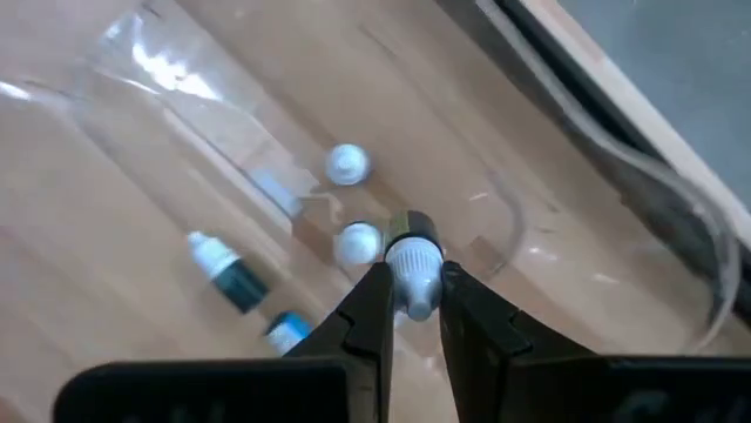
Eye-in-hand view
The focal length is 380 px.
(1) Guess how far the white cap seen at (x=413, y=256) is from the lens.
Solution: 4.0 inches
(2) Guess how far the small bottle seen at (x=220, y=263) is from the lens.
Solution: 7.2 inches
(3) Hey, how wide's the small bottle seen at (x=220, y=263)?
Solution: 0.7 inches
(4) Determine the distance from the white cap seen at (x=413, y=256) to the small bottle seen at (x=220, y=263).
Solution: 4.7 inches
